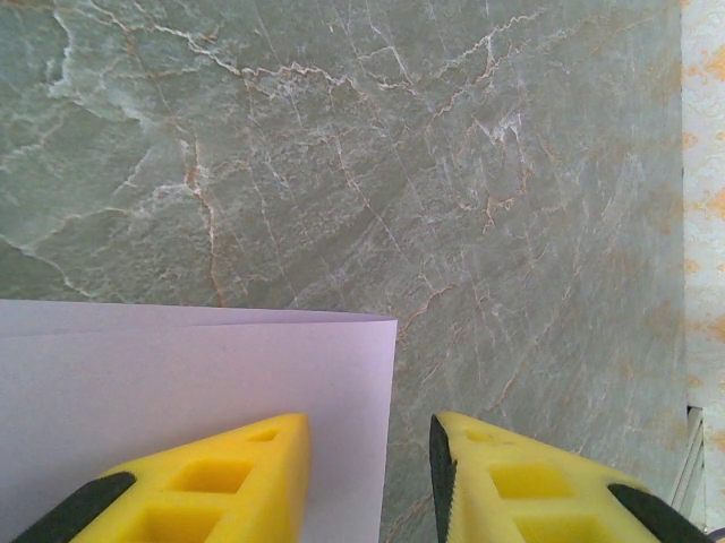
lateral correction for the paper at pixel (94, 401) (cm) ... 4 to the left
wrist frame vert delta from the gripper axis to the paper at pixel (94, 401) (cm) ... 2 up
